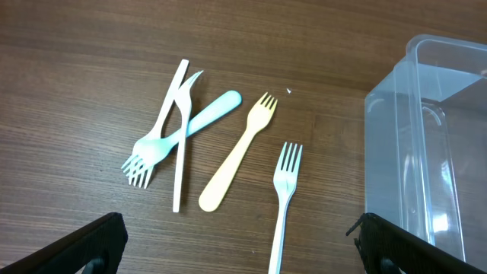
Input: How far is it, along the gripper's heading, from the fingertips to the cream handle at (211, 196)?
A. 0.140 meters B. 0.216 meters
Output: A
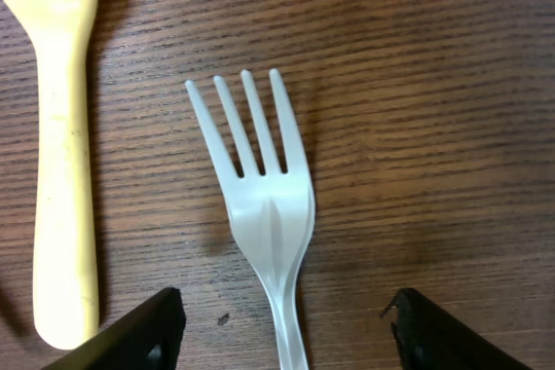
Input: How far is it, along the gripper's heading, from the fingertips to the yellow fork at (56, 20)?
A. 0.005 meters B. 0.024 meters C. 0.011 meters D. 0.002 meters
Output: B
